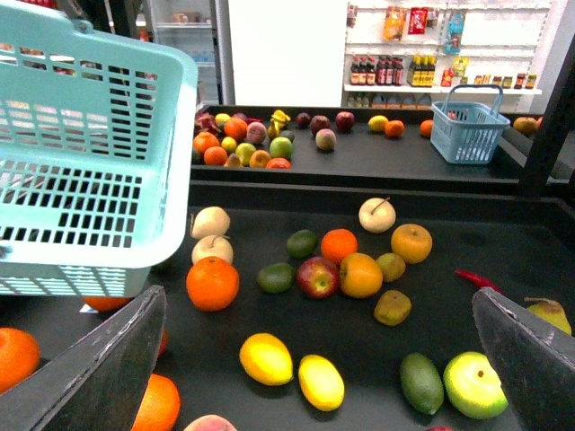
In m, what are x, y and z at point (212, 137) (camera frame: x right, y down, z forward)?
(-0.281, -0.307, 1.338)

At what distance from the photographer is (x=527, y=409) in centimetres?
8.2

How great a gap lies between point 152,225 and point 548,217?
3.071ft

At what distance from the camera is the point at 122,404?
79mm

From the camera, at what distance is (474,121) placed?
1.479 m

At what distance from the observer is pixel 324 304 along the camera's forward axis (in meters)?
0.676

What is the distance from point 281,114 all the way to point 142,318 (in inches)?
70.74

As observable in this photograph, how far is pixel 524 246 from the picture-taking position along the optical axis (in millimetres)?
826

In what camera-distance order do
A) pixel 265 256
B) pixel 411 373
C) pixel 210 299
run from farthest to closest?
pixel 265 256 > pixel 210 299 > pixel 411 373

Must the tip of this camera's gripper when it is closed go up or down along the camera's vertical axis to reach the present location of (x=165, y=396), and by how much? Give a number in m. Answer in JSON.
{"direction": "down", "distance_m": 0.211}

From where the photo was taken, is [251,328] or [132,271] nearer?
[132,271]

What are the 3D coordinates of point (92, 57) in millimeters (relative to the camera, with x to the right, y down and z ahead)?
(-231, -193, 421)

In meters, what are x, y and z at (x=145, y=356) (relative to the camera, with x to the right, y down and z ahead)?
(-0.035, 0.034, 0.088)

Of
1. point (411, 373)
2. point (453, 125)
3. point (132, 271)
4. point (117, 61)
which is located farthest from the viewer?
point (453, 125)

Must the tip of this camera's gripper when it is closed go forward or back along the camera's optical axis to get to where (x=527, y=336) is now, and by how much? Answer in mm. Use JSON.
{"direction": "back", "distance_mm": 20}

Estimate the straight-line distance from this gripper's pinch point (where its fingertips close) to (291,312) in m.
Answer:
0.581

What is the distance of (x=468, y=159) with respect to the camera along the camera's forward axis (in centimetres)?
133.4

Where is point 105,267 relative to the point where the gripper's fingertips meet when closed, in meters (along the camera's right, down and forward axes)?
(-0.157, 0.016, 0.191)

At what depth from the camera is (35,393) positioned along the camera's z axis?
0.062 metres

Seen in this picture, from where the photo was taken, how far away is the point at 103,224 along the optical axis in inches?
19.16

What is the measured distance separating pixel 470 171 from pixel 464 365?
0.930 m

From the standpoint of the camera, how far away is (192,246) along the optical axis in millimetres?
848

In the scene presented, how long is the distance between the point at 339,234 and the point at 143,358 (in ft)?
2.279

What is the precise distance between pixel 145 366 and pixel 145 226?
1.476 feet

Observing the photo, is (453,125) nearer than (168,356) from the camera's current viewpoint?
No

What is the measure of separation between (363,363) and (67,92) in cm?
57.4

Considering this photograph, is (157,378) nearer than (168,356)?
Yes
